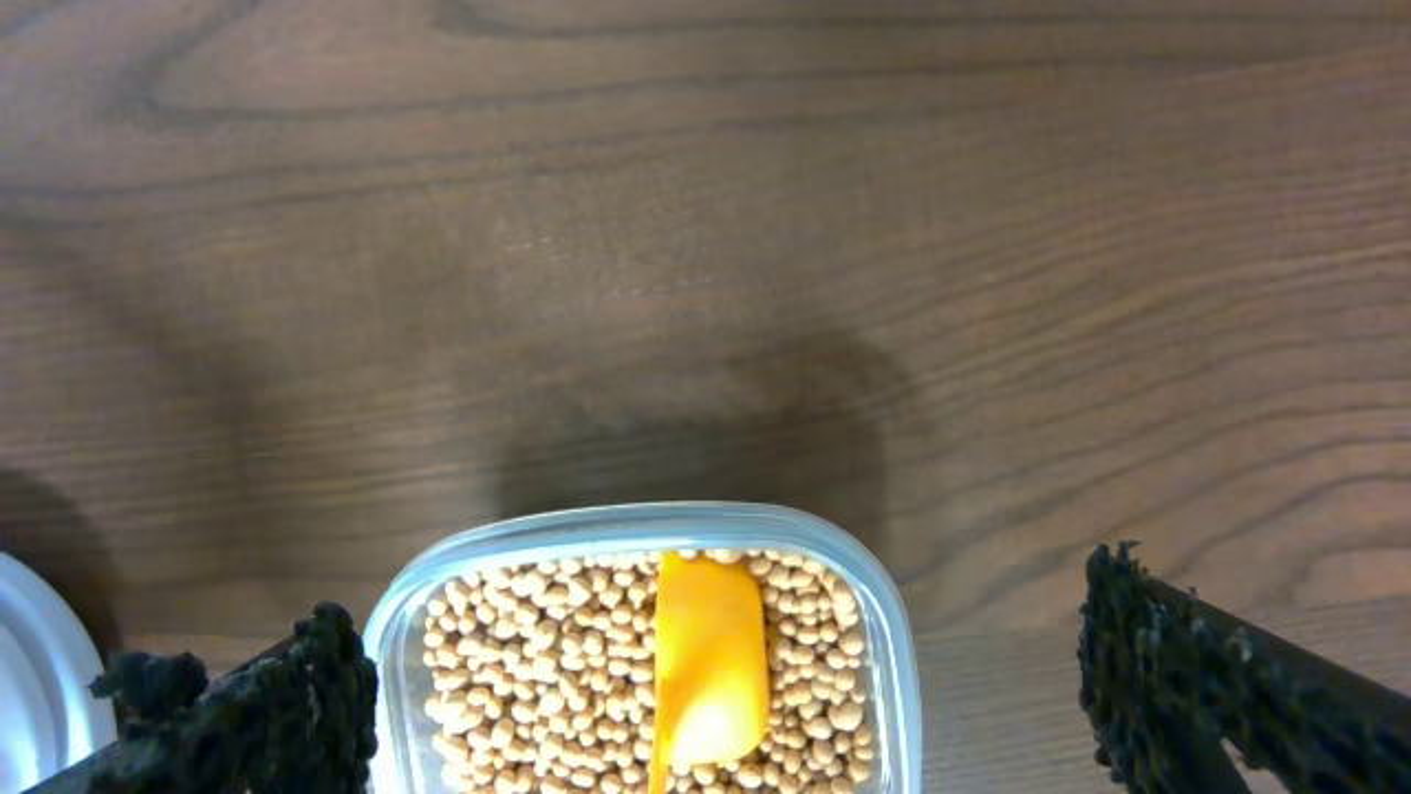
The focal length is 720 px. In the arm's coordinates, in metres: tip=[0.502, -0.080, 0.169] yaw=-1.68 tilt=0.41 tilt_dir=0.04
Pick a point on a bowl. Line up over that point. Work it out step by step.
Bowl: pixel (677, 526)
Where the gripper would land: (725, 505)
Gap right in the image: about -0.014 m
Gap up in the image: about -0.007 m
Image right, in the arm's axes = (cos(yaw), sin(yaw)) = (cos(-1.68), sin(-1.68)) = (-0.109, -0.994)
Image up, in the arm's axes = (-sin(yaw), cos(yaw)) = (0.994, -0.109)
Move = gap right * image right + gap up * image up = -0.014 * (-0.109, -0.994) + (-0.007) * (0.994, -0.109) = (-0.005, 0.015) m
Goal = tip + move = (0.502, -0.080) + (-0.005, 0.015) = (0.497, -0.065) m
Distance to move = sqrt((-0.005)^2 + 0.015^2) = 0.016 m
Lined up already (within 0.02 m)? 0.016 < 0.02, so yes
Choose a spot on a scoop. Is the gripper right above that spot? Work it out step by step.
Scoop: pixel (713, 669)
Where the gripper would land: (725, 505)
Gap right in the image: about -0.003 m
Gap up in the image: about -0.047 m
Image right, in the arm's axes = (cos(yaw), sin(yaw)) = (cos(-1.68), sin(-1.68)) = (-0.109, -0.994)
Image up, in the arm's axes = (-sin(yaw), cos(yaw)) = (0.994, -0.109)
Move = gap right * image right + gap up * image up = -0.003 * (-0.109, -0.994) + (-0.047) * (0.994, -0.109) = (-0.046, 0.008) m
Goal = tip + move = (0.502, -0.080) + (-0.046, 0.008) = (0.456, -0.072) m
Distance to move = sqrt((-0.046)^2 + 0.008^2) = 0.047 m
Lined up (within 0.02 m)? 0.047 >= 0.02, so no
